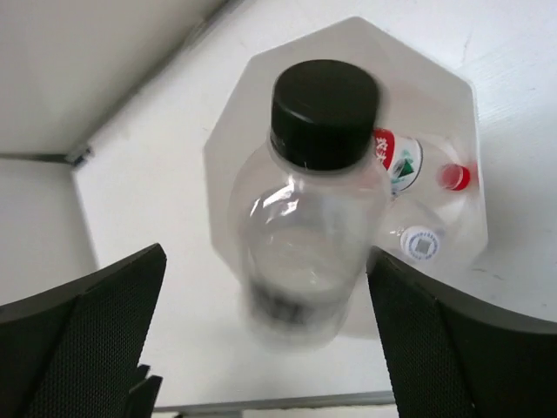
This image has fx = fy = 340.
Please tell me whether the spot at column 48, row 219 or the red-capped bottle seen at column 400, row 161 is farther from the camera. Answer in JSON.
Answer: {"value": "spot at column 48, row 219"}
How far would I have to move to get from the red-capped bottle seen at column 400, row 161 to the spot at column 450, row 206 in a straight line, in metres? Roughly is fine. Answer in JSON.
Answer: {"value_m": 0.14}
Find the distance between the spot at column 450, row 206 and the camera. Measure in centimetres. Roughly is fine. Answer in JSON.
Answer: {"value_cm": 45}
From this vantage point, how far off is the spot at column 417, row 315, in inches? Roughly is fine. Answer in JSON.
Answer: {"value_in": 4}
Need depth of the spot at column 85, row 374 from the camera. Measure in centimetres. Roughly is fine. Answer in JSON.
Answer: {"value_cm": 9}
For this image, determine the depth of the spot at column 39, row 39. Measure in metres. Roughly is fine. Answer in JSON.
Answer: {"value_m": 0.58}
